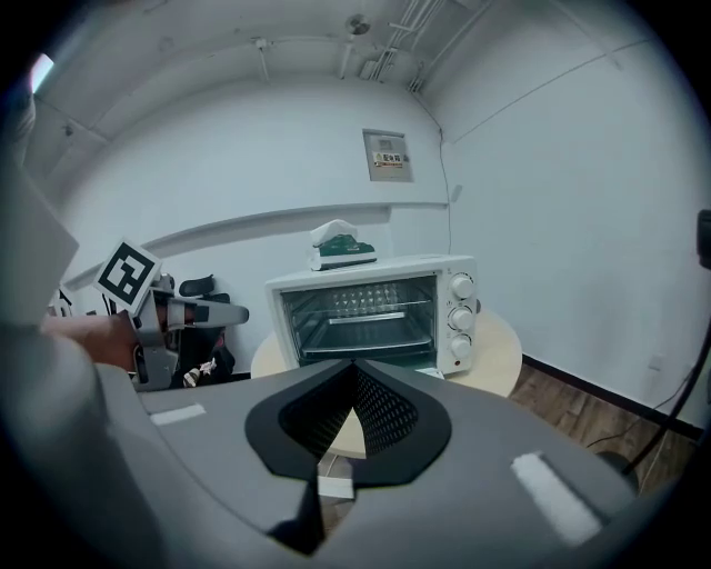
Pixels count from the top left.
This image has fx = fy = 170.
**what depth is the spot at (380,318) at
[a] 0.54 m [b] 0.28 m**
a

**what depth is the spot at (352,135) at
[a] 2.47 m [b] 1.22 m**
b

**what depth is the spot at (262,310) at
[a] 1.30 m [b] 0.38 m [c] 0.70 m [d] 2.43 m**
a

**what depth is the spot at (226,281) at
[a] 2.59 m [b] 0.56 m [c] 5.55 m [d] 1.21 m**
d

